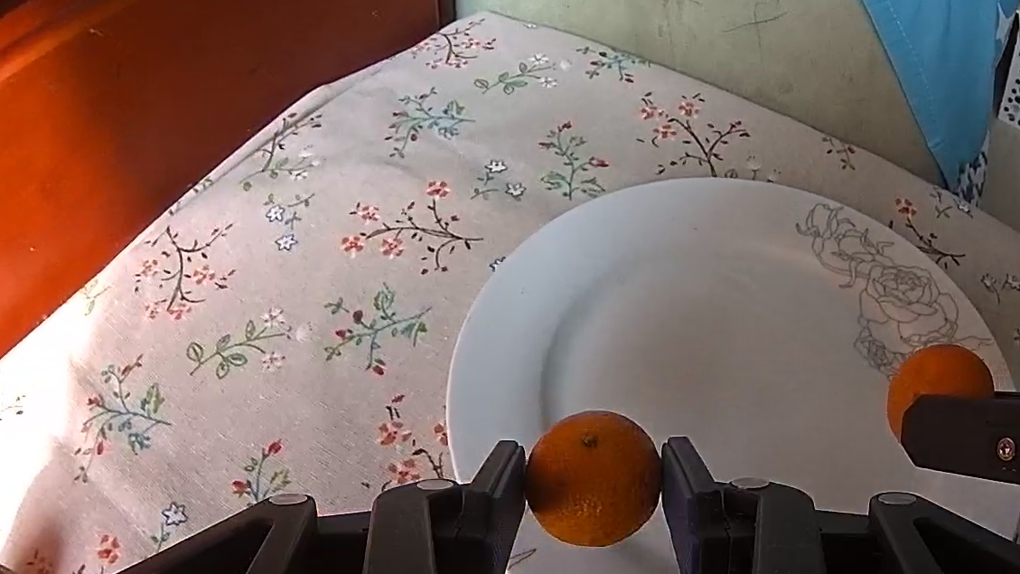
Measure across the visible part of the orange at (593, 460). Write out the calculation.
Real size ~ 2.9 cm
Edges: (593, 411), (593, 546)
Size in pixels = 546 - 411 = 135 px
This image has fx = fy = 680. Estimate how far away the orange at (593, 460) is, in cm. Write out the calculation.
Distance from the camera = focal length * real size / size in pixels = 680 * 2.9 / 135 = 14.6 cm
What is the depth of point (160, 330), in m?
0.236
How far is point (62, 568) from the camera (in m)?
0.165
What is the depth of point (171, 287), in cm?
25.1
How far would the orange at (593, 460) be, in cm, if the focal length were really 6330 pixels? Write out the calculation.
Distance from the camera = focal length * real size / size in pixels = 6330 * 2.9 / 135 = 136.0 cm
